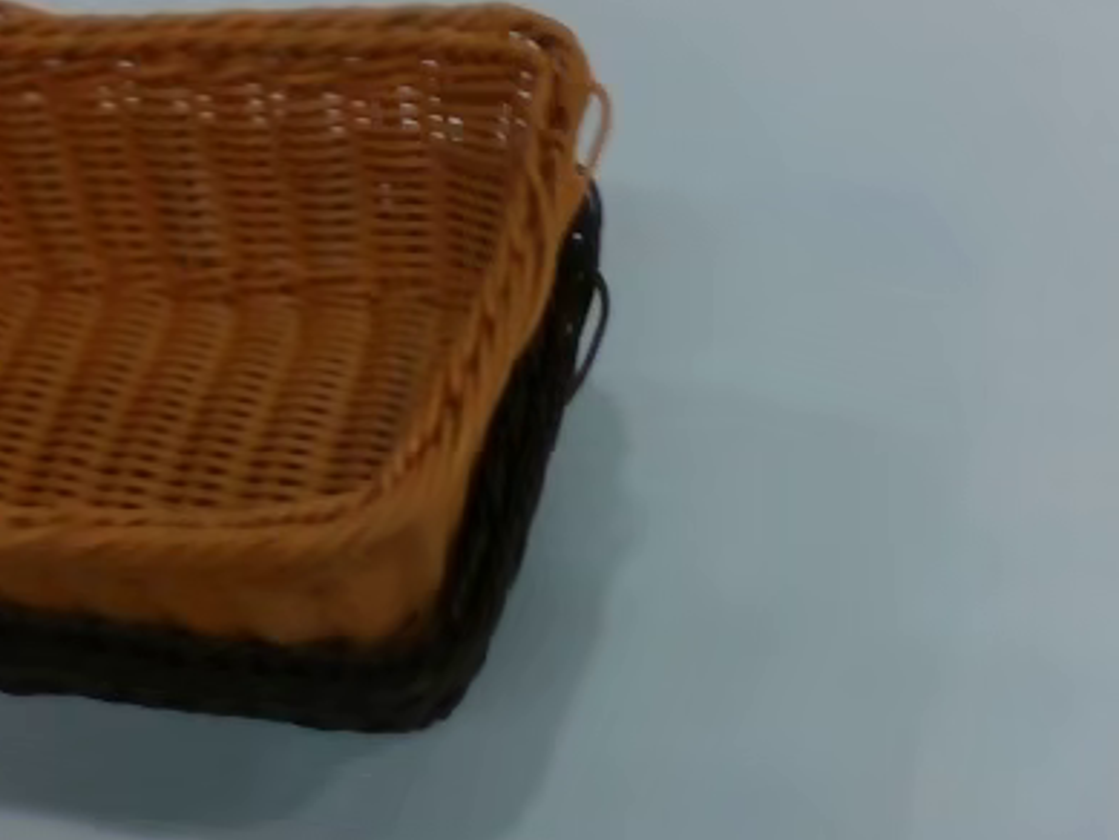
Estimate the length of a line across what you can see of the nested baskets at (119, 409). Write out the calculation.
Real size ≈ 21.4 cm
Endpoints: (116, 700), (124, 18)
Apparent size = √((124 − 116)² + (700 − 18)²) = 682 px
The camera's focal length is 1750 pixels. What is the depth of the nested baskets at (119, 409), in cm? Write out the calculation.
Distance = focal length × real size ÷ apparent size = 1750 × 21.4 ÷ 682 = 54.9 cm
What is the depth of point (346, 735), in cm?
54.2
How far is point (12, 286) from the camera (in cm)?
62.1
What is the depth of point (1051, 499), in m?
0.572
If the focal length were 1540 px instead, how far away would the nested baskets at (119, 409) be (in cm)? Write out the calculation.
Distance = focal length × real size ÷ apparent size = 1540 × 21.4 ÷ 682 = 48.3 cm
